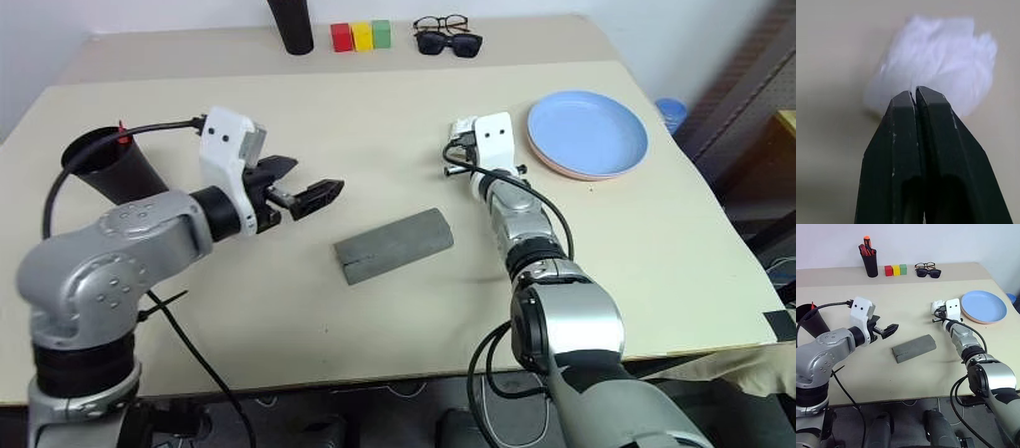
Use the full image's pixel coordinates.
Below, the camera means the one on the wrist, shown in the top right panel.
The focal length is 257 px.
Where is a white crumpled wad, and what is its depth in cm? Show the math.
Position in the image: (933, 62)
Edges: (879, 64), (993, 69)
Span in the image = √((993 - 879)² + (69 - 64)²) = 114 px
True span ≈ 5.6 cm
Distance from the camera = focal length · true span / span in the image = 257 · 5.6 / 114 = 12.6 cm
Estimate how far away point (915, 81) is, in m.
0.118
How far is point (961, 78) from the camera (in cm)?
12.0
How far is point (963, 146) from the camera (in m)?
0.063
